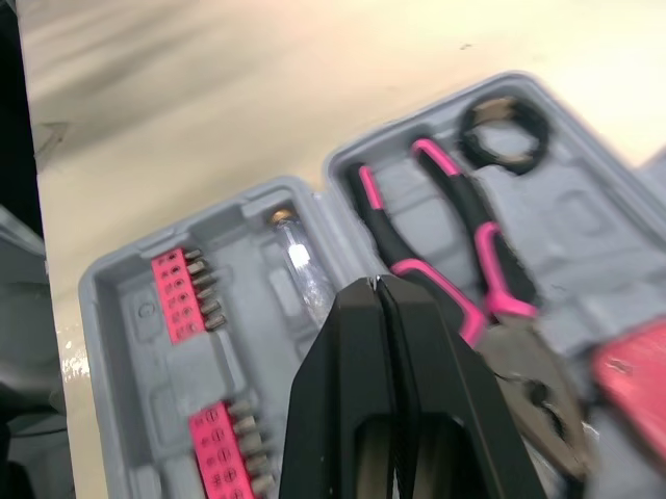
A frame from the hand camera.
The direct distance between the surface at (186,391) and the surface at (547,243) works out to 0.170m.
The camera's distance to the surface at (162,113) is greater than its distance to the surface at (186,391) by 0.104m.
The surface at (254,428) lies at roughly 0.165m from the camera.
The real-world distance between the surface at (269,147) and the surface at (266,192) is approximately 0.053m.
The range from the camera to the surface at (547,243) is 0.184m.
